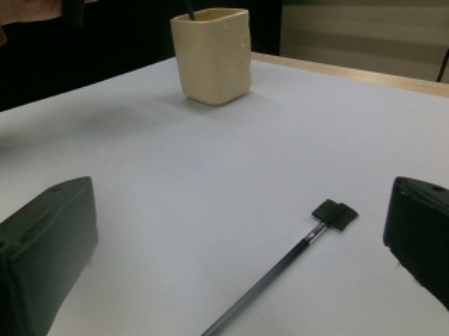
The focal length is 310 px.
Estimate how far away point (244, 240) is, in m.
0.22
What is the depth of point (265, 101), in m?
0.41
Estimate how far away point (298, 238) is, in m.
0.21
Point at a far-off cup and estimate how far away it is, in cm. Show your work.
Location: (212, 53)
Opposite edges: (176, 59), (251, 54)
Span in the image = √((251 − 176)² + (59 − 54)²) = 75 px
Physical span ≈ 9.9 cm
Distance from the camera = focal length × physical span / span in the image = 310 × 9.9 / 75 = 40.9 cm
